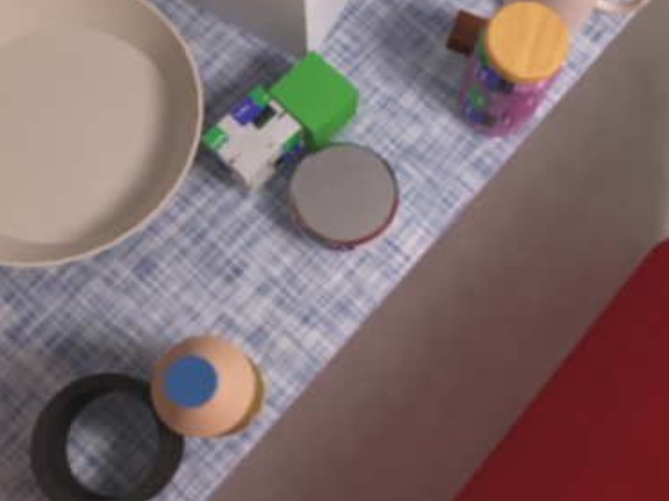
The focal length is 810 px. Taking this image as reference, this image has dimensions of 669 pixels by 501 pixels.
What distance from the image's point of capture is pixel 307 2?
59.2 cm

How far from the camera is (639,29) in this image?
139.9 cm

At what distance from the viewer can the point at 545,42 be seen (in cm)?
56.1

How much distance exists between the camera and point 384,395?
126.3cm

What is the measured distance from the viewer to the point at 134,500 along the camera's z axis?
567 millimetres

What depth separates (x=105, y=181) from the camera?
2.169ft

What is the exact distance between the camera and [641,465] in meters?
0.65

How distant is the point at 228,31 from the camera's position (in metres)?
0.69

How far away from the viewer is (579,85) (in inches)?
54.16
